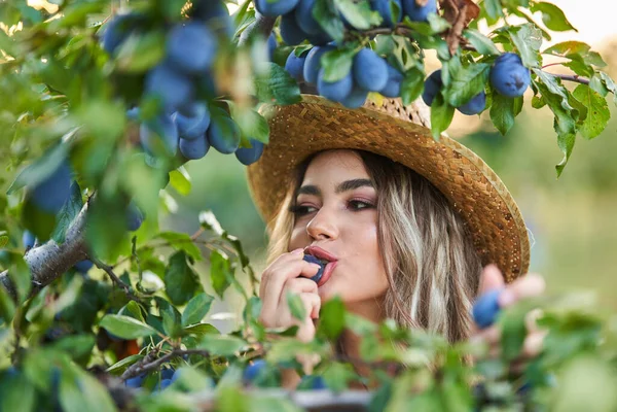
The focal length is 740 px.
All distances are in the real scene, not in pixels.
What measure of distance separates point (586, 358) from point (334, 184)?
96 cm

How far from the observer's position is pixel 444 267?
1.50 m

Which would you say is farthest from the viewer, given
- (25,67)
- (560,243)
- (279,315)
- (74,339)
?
(560,243)

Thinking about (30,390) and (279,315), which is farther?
(279,315)

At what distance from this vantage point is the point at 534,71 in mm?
902

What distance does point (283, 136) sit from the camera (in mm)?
1484

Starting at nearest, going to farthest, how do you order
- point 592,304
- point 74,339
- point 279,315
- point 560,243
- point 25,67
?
point 592,304 → point 74,339 → point 25,67 → point 279,315 → point 560,243

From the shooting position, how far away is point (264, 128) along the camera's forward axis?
841 mm

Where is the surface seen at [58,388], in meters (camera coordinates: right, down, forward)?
(-0.19, 0.14, 0.55)

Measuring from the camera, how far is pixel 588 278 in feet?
28.3

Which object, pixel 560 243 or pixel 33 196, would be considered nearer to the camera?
pixel 33 196

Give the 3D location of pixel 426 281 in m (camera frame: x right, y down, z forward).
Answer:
(0.23, 0.15, 1.47)

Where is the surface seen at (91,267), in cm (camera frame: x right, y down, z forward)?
(-38, 11, 131)

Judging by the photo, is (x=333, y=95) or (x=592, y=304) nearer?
(x=592, y=304)

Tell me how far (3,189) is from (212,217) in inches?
23.3

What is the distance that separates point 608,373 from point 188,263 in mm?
945

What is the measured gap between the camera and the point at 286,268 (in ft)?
4.07

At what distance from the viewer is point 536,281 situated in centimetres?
60

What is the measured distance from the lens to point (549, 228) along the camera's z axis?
1047 cm

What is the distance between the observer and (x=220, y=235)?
136cm

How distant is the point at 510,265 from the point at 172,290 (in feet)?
2.22

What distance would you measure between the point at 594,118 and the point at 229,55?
0.65m

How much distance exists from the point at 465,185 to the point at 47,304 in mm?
764
